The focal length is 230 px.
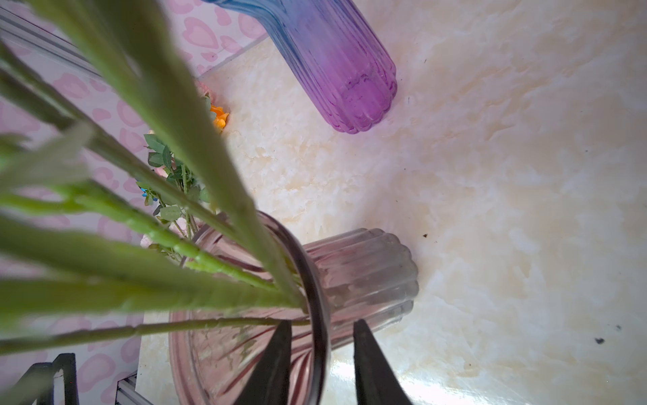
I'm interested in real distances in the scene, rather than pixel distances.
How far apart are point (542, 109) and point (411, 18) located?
0.19m

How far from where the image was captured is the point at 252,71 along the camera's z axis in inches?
18.29

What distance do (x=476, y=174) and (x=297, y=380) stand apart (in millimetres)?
246

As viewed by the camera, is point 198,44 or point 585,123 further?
point 198,44

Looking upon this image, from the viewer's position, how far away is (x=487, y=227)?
22.8 centimetres

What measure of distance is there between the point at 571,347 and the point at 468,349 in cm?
7.6

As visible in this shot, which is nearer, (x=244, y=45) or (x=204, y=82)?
(x=244, y=45)

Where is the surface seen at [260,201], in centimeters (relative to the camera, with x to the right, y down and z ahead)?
(-10.7, -0.3, 39.9)

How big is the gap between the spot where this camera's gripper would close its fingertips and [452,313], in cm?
20.2

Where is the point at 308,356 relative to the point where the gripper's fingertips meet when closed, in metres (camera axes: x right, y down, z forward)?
(-0.005, 0.013, 0.007)

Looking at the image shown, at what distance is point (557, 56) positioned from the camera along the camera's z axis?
0.22 metres

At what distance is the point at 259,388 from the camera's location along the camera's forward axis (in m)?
0.06

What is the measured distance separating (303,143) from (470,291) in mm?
287

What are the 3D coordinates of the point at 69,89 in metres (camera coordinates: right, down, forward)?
(-0.599, -0.253, 0.536)

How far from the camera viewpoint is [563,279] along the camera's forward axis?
0.641 feet

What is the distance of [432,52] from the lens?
281mm

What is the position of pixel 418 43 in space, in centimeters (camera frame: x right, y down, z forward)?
(12.5, -19.4, 29.2)

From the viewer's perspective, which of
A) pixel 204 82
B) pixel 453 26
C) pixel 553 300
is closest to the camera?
pixel 553 300

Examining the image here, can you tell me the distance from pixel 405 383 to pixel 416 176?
0.709 ft

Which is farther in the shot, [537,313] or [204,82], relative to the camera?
[204,82]

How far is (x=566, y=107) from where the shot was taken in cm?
21.0

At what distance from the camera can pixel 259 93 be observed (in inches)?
17.45

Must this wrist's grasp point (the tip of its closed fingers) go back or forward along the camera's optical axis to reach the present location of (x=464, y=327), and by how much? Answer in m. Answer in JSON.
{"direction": "forward", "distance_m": 0.132}

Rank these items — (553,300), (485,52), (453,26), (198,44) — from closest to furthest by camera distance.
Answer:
1. (553,300)
2. (485,52)
3. (453,26)
4. (198,44)

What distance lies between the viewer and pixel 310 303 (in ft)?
0.29

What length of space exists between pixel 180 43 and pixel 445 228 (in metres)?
0.64

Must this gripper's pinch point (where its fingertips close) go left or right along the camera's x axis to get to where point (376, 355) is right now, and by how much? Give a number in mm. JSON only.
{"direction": "right", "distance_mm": 18}
